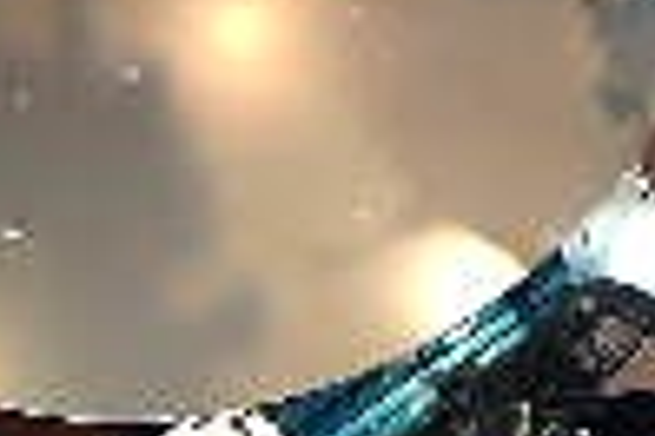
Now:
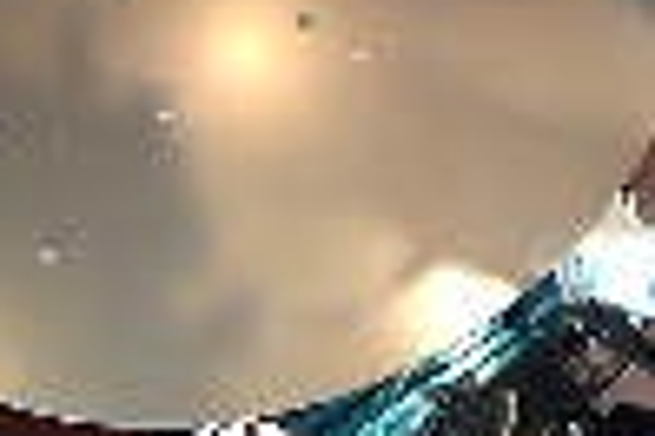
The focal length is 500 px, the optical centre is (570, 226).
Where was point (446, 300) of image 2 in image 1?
[447, 277]
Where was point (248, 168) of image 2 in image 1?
[232, 135]
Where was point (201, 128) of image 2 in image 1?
[182, 91]
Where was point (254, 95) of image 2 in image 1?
[240, 55]
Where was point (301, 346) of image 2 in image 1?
[291, 331]
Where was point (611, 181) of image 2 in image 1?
[625, 154]
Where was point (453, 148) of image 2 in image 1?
[457, 115]
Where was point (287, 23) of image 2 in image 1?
out of view
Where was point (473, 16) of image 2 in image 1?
out of view
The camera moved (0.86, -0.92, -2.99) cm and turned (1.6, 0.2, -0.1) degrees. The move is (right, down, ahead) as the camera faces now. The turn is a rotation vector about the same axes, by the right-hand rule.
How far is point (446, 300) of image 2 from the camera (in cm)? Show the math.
Same point in image 1: (447, 277)
Lens distortion: small
Corrected for the turn = (447, 277) rotated by (-1.6, -0.2, 0.1) degrees = (445, 291)
Disparity in y = 291 − 300 = -9 px, too small to triangulate
Depth ≈ 39.4 cm
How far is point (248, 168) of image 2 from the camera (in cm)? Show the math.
Same point in image 1: (232, 135)
Lens distortion: too large to triangulate
Depth ≈ 28.6 cm
